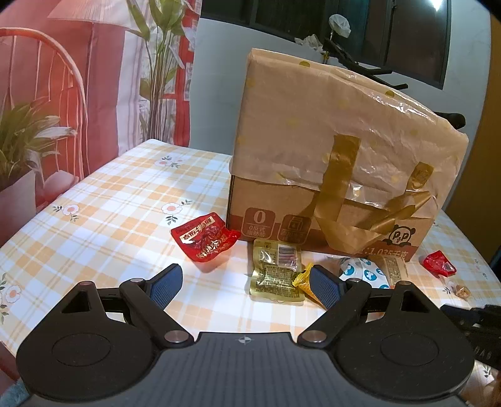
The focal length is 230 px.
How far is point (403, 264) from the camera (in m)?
0.255
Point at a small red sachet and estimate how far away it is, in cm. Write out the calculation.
Position in the image: (202, 238)
Edges: (182, 250), (224, 223)
Size in pixels = √((224 − 182)² + (250 − 223)²) = 50 px
Real size ≈ 6.3 cm
Distance = focal length × real size ÷ size in pixels = 230 × 6.3 ÷ 50 = 29.0 cm
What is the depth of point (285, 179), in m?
0.247
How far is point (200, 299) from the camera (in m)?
0.218
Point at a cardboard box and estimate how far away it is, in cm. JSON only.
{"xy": [341, 164], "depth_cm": 22.9}
